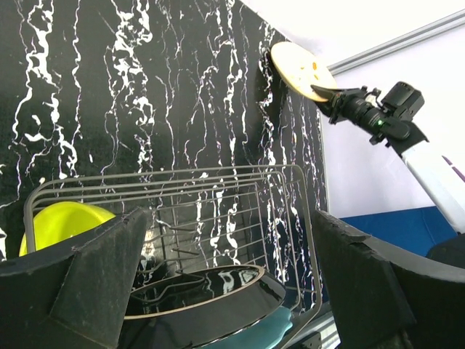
Distance from the claw tips to the yellow bowl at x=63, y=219 is estimated at 0.20 m.
